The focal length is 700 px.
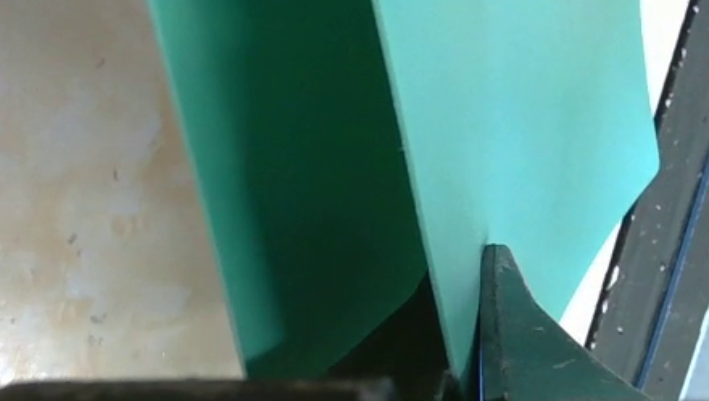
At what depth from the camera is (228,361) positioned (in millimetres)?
267

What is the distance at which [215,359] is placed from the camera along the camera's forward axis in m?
0.26

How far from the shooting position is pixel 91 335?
237mm

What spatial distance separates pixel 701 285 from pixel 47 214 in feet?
1.28

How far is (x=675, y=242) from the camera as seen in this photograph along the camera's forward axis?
411 millimetres

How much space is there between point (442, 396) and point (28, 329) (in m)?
0.19

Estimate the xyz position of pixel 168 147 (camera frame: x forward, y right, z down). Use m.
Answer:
(0.232, -0.057, -0.017)

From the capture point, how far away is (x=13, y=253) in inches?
8.59

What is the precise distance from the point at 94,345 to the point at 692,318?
1.210ft

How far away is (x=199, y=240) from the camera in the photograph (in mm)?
247

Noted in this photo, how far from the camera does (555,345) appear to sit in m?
0.09

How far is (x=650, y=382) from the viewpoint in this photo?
0.43 metres

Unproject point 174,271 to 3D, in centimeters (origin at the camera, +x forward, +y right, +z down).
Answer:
(24.5, -5.8, 2.3)

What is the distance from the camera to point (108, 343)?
24.1cm

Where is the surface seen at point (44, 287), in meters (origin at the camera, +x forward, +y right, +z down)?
(0.225, -0.090, 0.025)
